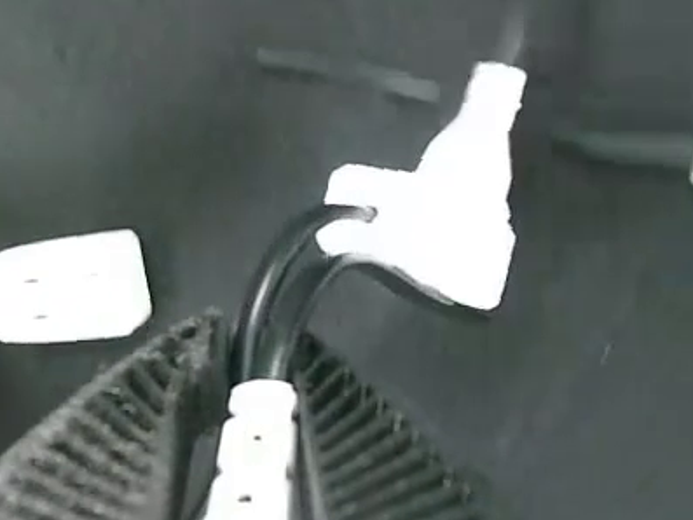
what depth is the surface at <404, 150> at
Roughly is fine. Estimated at 24 cm.
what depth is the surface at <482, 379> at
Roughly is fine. Estimated at 26 cm.
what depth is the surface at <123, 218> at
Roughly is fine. Estimated at 26 cm.
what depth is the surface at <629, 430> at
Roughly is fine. Estimated at 26 cm.
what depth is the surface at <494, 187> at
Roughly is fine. Estimated at 22 cm.
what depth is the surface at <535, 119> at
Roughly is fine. Estimated at 24 cm.
